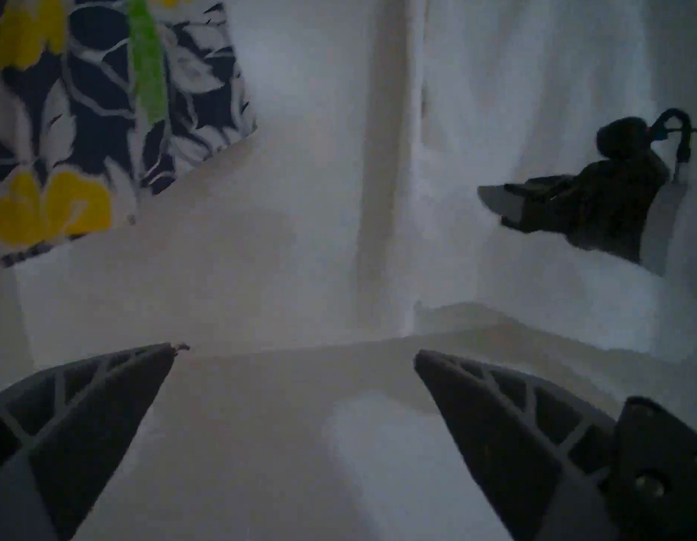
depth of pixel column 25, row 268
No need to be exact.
~51 centimeters
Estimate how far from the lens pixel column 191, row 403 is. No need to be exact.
~52 centimeters
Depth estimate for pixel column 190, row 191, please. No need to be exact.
~57 centimeters
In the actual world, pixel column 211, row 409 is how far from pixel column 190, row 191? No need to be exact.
~35 centimeters
